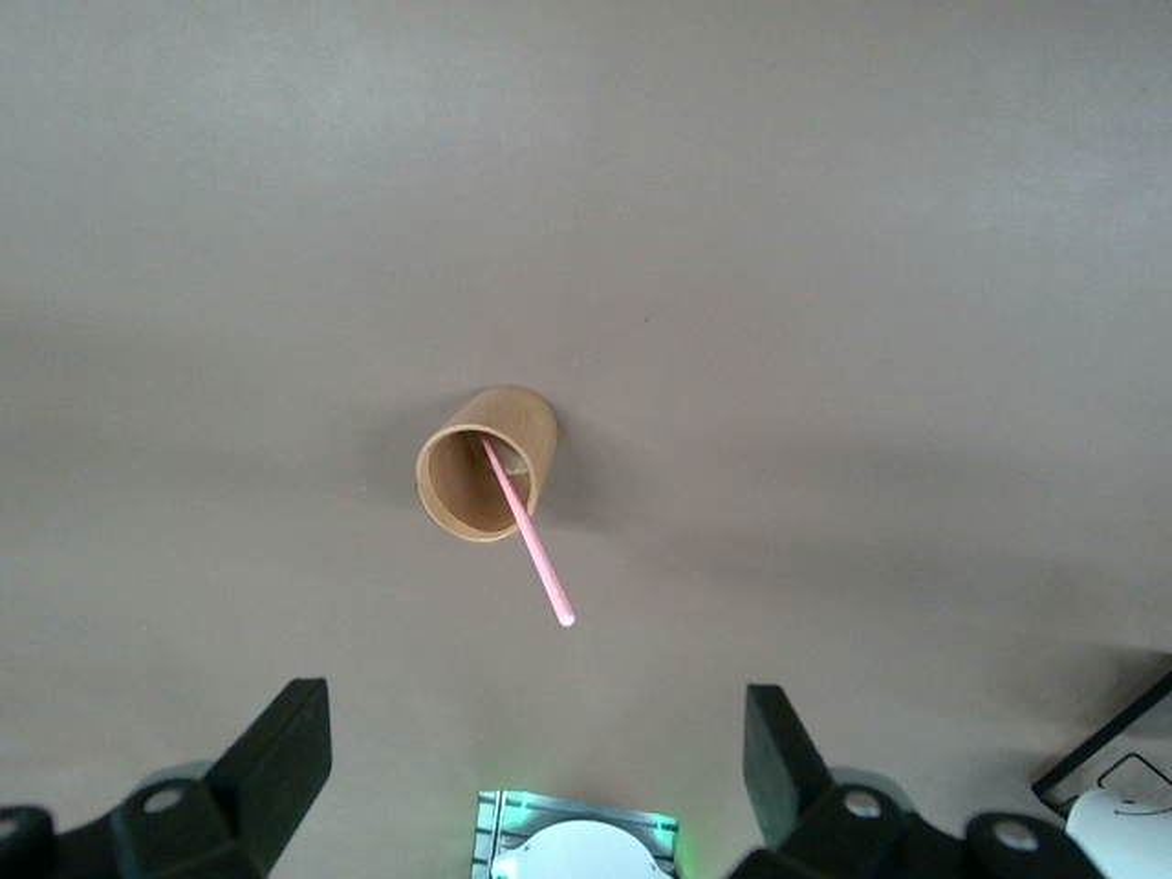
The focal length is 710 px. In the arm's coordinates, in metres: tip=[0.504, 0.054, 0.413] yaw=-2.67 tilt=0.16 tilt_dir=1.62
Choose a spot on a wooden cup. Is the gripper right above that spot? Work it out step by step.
Wooden cup: pixel (462, 495)
Where the gripper would land: (605, 382)
Offset right in the picture: about -0.100 m
Offset up in the picture: about -0.068 m
Picture right, in the arm's axes = (cos(yaw), sin(yaw)) = (cos(-2.67), sin(-2.67)) = (-0.891, -0.454)
Picture up, in the arm's axes = (-sin(yaw), cos(yaw)) = (0.454, -0.891)
Move = offset right * picture right + offset up * picture up = -0.100 * (-0.891, -0.454) + (-0.068) * (0.454, -0.891) = (0.058, 0.106) m
Target = tip + move = (0.504, 0.054) + (0.058, 0.106) = (0.562, 0.160) m
Distance to move = sqrt(0.058^2 + 0.106^2) = 0.121 m
Lined up (within 0.02 m)? 0.121 >= 0.02, so no
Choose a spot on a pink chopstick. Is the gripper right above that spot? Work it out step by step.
Pink chopstick: pixel (559, 603)
Where the gripper would land: (605, 382)
Offset right in the picture: about -0.019 m
Offset up in the picture: about -0.090 m
Picture right, in the arm's axes = (cos(yaw), sin(yaw)) = (cos(-2.67), sin(-2.67)) = (-0.891, -0.454)
Picture up, in the arm's axes = (-sin(yaw), cos(yaw)) = (0.454, -0.891)
Move = offset right * picture right + offset up * picture up = -0.019 * (-0.891, -0.454) + (-0.090) * (0.454, -0.891) = (-0.024, 0.089) m
Target = tip + move = (0.504, 0.054) + (-0.024, 0.089) = (0.480, 0.143) m
Distance to move = sqrt((-0.024)^2 + 0.089^2) = 0.092 m
Lined up (within 0.02 m)? 0.092 >= 0.02, so no
